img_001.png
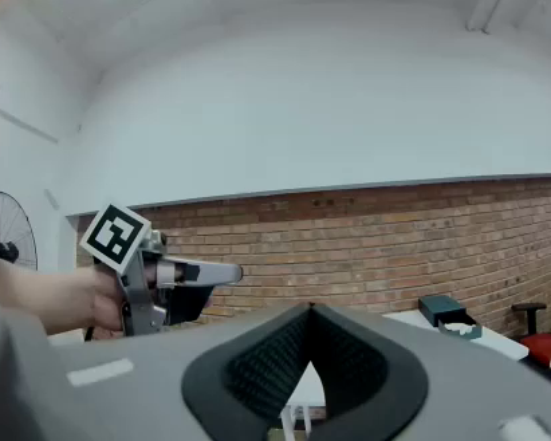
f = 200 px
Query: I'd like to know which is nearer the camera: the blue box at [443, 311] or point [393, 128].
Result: The blue box at [443, 311]
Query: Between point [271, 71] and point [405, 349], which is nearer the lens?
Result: Point [405, 349]
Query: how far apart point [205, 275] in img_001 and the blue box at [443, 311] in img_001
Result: 90.4 centimetres
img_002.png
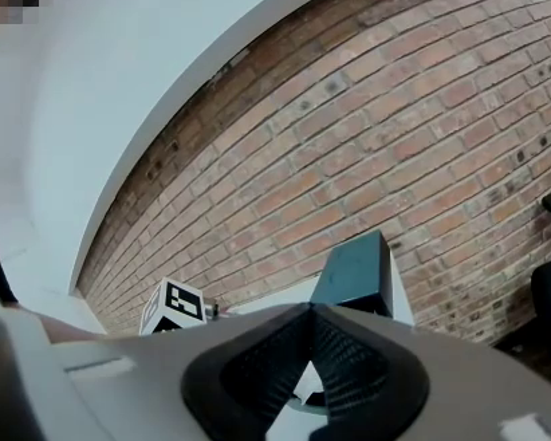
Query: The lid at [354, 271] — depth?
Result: 38.6 centimetres
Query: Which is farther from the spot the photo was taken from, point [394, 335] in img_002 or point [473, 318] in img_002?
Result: Point [473, 318] in img_002
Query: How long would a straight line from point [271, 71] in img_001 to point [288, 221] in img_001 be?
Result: 95.9 centimetres
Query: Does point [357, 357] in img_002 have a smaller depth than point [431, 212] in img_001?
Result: Yep
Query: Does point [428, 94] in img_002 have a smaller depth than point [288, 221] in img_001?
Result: Yep
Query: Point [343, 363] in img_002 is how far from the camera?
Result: 7.8 centimetres
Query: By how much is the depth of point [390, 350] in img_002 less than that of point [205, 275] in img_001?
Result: 19.7 centimetres
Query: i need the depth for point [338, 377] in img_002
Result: 8.3 centimetres
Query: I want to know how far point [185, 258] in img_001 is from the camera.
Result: 126.5 centimetres
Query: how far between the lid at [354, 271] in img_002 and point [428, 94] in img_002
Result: 46.9 centimetres
